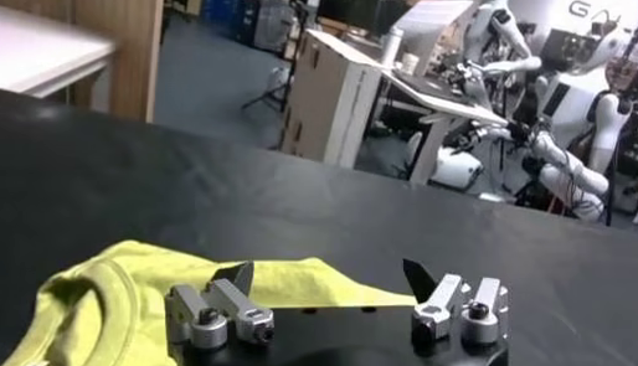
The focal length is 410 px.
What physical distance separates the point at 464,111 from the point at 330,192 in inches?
42.35

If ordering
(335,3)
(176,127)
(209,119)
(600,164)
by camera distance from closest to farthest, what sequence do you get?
(600,164)
(335,3)
(176,127)
(209,119)

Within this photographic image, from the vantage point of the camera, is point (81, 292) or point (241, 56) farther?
point (241, 56)

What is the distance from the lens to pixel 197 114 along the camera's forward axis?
3.065 metres

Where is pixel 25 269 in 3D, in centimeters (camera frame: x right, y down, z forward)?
(-23.0, 6.8, 31.5)

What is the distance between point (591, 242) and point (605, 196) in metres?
1.721

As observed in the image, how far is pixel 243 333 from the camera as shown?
15.8 centimetres

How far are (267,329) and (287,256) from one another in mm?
271

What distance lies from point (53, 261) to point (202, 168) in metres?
0.235

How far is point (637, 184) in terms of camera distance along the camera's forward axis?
3865 mm

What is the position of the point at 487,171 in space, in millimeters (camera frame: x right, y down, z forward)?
(1542, -104, 3741)

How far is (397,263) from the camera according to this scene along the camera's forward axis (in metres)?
0.474

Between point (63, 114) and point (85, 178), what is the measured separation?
0.181m

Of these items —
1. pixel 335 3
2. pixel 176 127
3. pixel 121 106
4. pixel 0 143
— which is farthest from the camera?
pixel 176 127

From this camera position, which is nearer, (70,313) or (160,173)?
(70,313)

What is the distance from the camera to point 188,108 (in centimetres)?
310.9

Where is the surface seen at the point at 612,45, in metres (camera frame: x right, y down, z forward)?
(1.313, -0.615, 1.801)

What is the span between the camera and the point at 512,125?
1697 millimetres

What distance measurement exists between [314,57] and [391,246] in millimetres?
1208

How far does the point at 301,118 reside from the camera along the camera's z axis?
1691mm

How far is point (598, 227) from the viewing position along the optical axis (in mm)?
772

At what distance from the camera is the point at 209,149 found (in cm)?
59.5

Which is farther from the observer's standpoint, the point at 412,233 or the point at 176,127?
the point at 176,127
